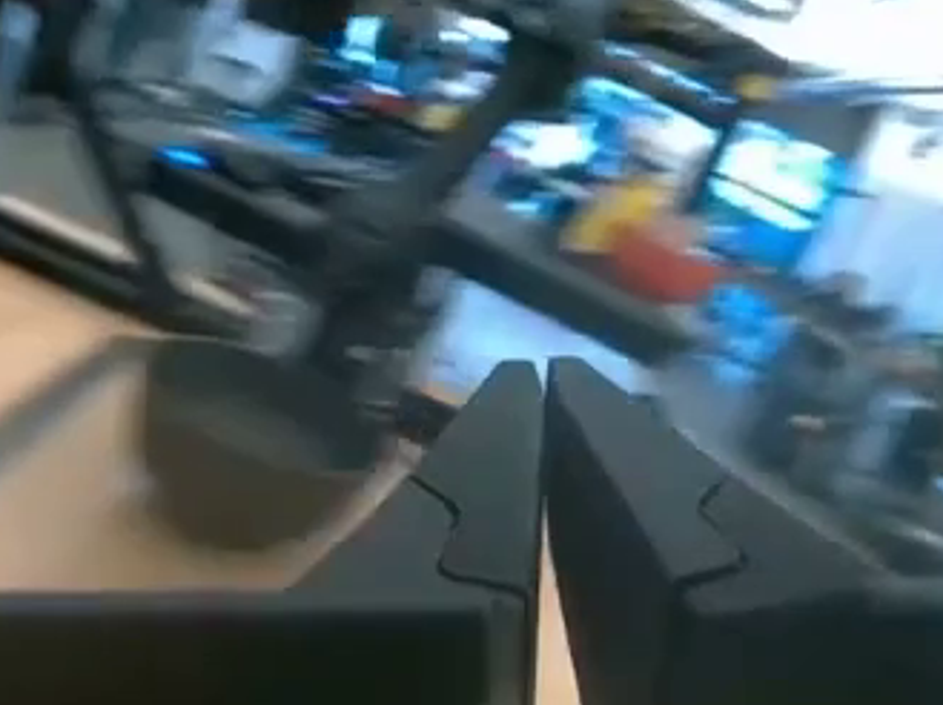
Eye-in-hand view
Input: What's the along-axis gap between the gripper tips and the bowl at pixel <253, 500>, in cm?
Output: Around 28.6 centimeters forward.
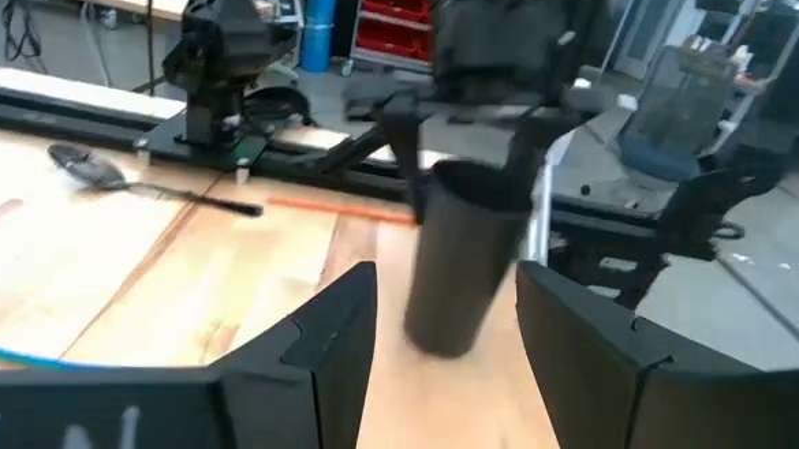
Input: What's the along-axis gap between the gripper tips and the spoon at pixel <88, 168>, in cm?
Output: Around 30.3 centimeters forward.
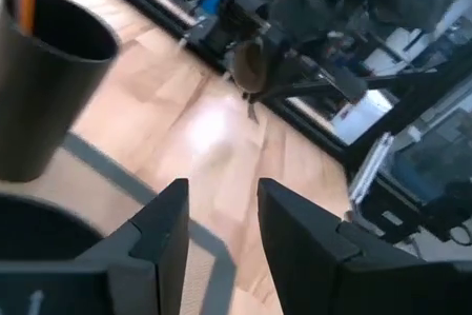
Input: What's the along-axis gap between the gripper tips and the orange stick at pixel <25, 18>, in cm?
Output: Around 13.7 centimeters forward.
